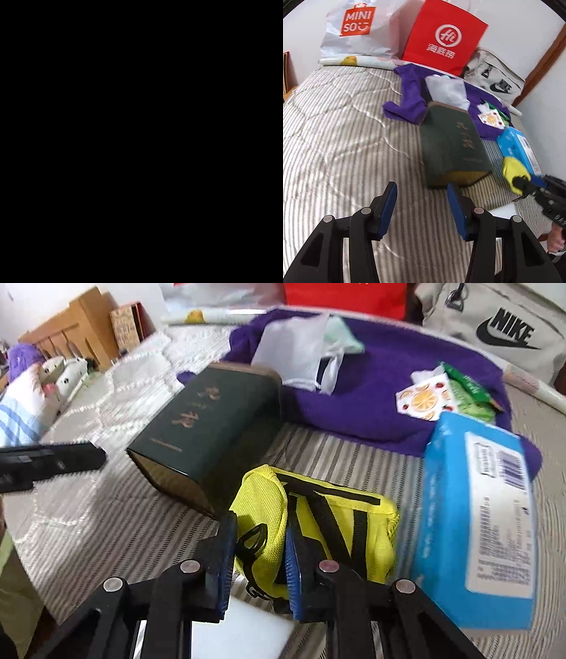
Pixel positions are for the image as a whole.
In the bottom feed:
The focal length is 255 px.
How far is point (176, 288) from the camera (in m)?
0.41
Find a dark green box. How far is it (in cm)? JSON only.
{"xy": [209, 425], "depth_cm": 17.0}
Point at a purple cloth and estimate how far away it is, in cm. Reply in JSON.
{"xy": [378, 421], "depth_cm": 19.8}
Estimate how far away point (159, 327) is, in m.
0.74
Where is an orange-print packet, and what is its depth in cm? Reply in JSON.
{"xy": [425, 399], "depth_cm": 21.2}
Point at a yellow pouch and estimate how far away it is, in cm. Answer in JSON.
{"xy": [316, 515], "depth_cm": 12.8}
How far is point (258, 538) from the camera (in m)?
0.11
